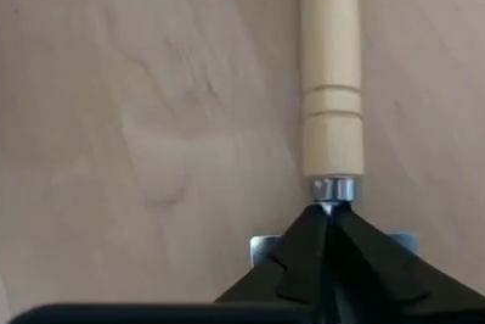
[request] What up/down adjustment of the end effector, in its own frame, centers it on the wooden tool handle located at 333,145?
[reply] Just 2.5 cm up.
